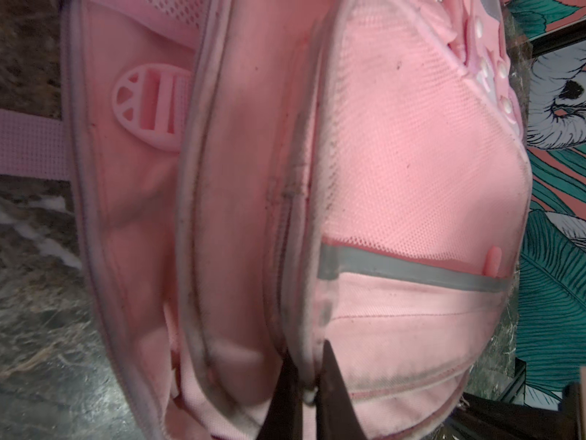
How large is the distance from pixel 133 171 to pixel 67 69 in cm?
5.0

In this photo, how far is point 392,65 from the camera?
7.9 cm

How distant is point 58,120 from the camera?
0.390ft

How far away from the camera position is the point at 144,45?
119 mm

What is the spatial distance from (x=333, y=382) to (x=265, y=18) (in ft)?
0.349

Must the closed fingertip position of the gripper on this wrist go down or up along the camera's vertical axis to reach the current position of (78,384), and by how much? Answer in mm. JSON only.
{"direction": "down", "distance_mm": 27}

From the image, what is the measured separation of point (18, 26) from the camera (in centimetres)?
11.0

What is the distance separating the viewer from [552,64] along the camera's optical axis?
535 mm

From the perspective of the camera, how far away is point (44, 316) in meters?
0.122

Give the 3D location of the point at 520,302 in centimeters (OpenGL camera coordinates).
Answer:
(57.9, -19.6, -59.3)

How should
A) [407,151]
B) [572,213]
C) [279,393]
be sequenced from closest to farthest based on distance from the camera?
[279,393] < [407,151] < [572,213]

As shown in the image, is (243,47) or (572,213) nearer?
(243,47)

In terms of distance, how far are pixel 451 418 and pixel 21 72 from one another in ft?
0.992

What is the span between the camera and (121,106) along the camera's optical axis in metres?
0.114

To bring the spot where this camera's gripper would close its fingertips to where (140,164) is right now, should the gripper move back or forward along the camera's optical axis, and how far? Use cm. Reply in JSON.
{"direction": "forward", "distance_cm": 2.3}

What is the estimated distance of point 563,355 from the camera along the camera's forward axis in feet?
1.752

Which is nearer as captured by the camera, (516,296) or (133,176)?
(133,176)

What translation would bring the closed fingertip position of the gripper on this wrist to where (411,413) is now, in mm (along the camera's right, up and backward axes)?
(62, -54, -43)

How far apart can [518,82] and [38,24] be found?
0.701 metres

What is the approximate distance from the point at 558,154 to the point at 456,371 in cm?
67.1

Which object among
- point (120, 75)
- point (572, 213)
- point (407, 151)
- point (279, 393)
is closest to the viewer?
point (279, 393)

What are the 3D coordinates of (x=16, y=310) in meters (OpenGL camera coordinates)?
(-0.121, -0.037, -0.117)

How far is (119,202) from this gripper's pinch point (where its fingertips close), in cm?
10.0

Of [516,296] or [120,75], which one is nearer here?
[120,75]

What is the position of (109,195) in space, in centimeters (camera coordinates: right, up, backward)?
(-7.9, 1.0, -11.2)

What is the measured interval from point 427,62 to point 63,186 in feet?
0.548

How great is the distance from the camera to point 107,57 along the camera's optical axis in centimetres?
11.3
